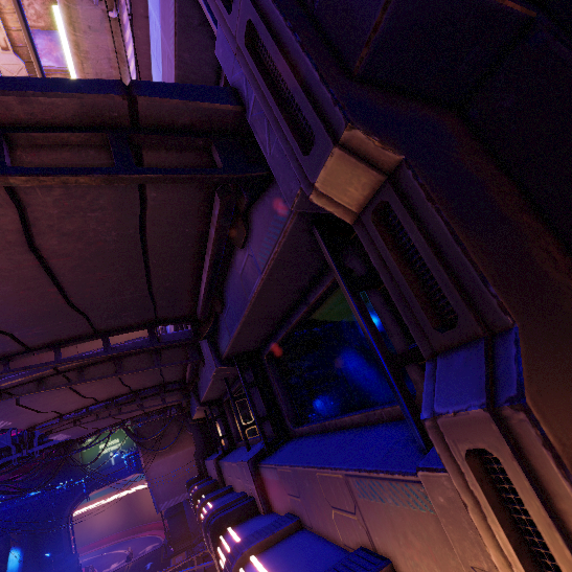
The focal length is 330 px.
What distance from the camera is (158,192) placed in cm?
276

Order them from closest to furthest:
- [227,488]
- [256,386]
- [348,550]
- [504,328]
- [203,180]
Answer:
[504,328] < [203,180] < [348,550] < [256,386] < [227,488]

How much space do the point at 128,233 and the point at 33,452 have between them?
79.9ft

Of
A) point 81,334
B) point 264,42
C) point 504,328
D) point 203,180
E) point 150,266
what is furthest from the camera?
point 81,334

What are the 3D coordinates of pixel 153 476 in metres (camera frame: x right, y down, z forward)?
(-9.68, 13.84, 23.95)

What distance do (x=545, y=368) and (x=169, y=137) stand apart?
233cm

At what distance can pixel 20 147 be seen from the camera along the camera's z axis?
2.04 meters

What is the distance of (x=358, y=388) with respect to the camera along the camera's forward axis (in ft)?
11.1

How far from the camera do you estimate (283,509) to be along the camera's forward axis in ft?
14.0

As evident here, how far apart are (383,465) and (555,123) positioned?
1967mm

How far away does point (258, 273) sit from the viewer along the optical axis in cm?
314

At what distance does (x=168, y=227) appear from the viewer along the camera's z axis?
126 inches

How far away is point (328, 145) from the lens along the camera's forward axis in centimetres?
128

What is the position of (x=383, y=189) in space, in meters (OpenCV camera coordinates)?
(0.37, -0.37, 1.29)

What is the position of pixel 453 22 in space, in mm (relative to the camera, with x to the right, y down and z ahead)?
(589, -930, 1205)

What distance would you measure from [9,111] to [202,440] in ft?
48.1

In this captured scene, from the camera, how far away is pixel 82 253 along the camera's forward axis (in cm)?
314

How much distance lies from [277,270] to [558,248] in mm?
2016

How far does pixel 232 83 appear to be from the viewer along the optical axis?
236 centimetres

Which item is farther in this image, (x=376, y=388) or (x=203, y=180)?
(x=376, y=388)

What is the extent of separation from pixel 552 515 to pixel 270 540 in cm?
360

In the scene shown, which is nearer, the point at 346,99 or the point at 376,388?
the point at 346,99

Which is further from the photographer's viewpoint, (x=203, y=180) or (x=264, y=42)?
(x=203, y=180)
